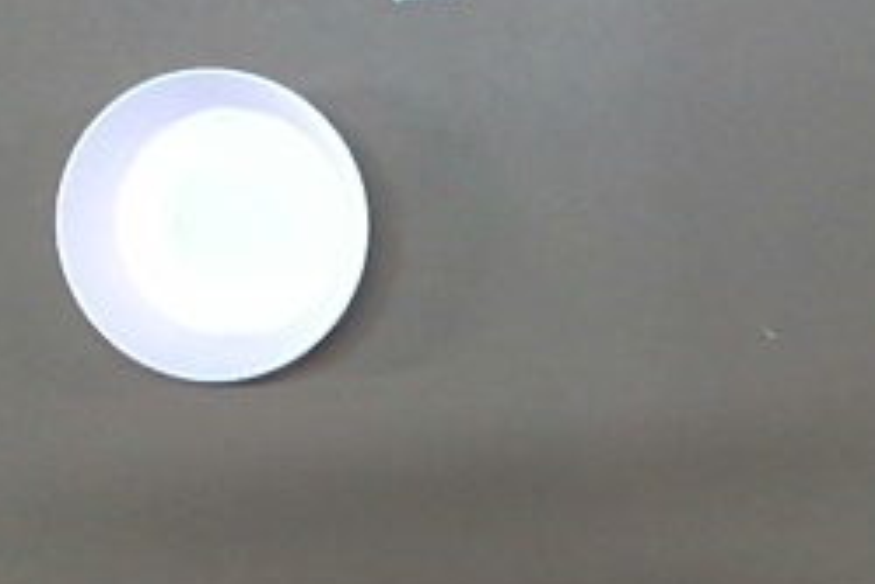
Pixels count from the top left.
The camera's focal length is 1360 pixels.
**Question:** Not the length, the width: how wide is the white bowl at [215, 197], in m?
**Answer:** 0.125 m.

